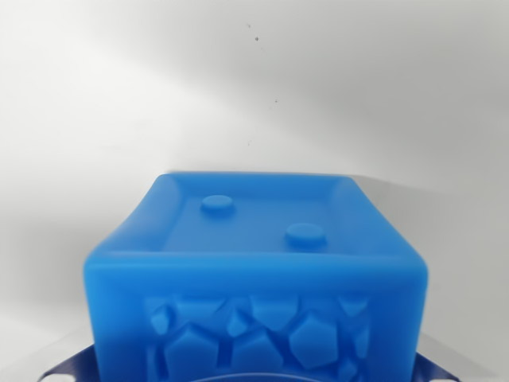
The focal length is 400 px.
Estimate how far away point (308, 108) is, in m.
0.11
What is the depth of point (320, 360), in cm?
7.2
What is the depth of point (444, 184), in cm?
11.4
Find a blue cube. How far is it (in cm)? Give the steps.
Position in the image: (254, 278)
Edges: (85, 277), (426, 277)
Span in the image = 426 - 85 = 341 px
Actual span ≈ 5.7 cm
Depth = focal length × actual span / span in the image = 400 × 5.7 / 341 = 6.7 cm
